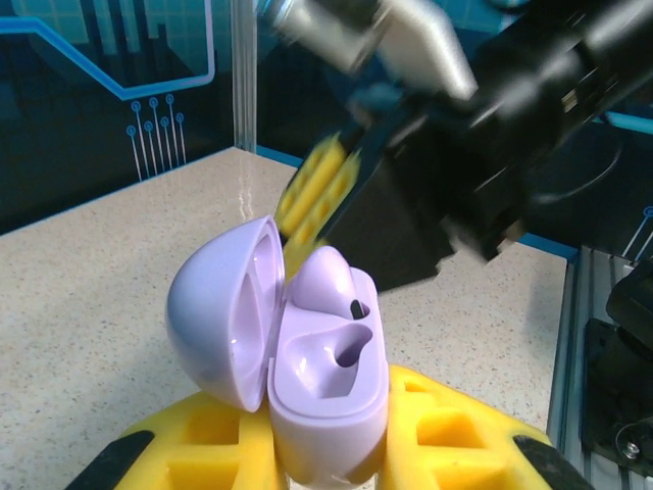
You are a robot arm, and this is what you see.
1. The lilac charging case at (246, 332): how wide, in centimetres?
4.2 centimetres.
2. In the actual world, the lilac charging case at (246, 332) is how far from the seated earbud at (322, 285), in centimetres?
1.8 centimetres.
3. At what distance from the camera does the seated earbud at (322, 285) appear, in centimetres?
7.8 centimetres.
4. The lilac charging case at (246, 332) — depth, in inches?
2.6 inches.
